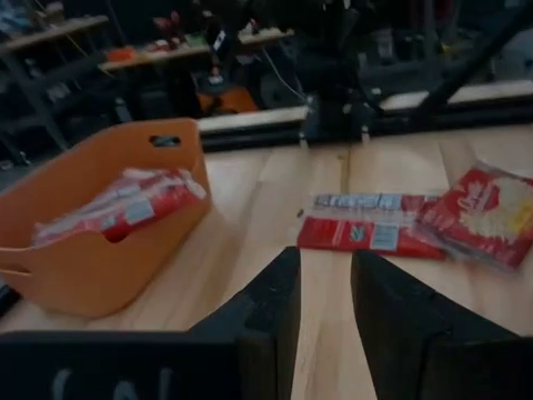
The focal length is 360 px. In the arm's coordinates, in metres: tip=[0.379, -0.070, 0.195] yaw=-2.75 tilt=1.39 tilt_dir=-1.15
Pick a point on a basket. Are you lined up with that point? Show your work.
Basket: at (72, 250)
Spot straight below the gripper: below the image
Offset right in the image ≈ -0.245 m
Offset up in the image ≈ 0.185 m
Image right, in the arm's axes = (cos(yaw), sin(yaw)) = (cos(-2.75), sin(-2.75)) = (-0.924, -0.382)
Image up, in the arm's axes = (-sin(yaw), cos(yaw)) = (0.382, -0.924)
Move = offset right × image right + offset up × image up = -0.245 × (-0.924, -0.382) + 0.185 × (0.382, -0.924) = (0.297, -0.077) m
New position = tip + move = (0.379, -0.070) + (0.297, -0.077) = (0.676, -0.147) m
Distance to move = √(0.297² + (-0.077)²) = 0.307 m
Lined up (within 0.02 m)? 0.307 ≥ 0.02, so no
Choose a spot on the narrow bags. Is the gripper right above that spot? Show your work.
Narrow bags: at (368, 222)
Spot straight below the gripper: below the image
Offset right in the image ≈ 0.047 m
Offset up in the image ≈ 0.291 m
Image right, in the arm's axes = (cos(yaw), sin(yaw)) = (cos(-2.75), sin(-2.75)) = (-0.924, -0.382)
Image up, in the arm's axes = (-sin(yaw), cos(yaw)) = (0.382, -0.924)
Move = offset right × image right + offset up × image up = 0.047 × (-0.924, -0.382) + 0.291 × (0.382, -0.924) = (0.068, -0.287) m
New position = tip + move = (0.379, -0.070) + (0.068, -0.287) = (0.447, -0.357) m
Distance to move = √(0.068² + (-0.287)²) = 0.295 m
Lined up (within 0.02 m)? 0.295 ≥ 0.02, so no
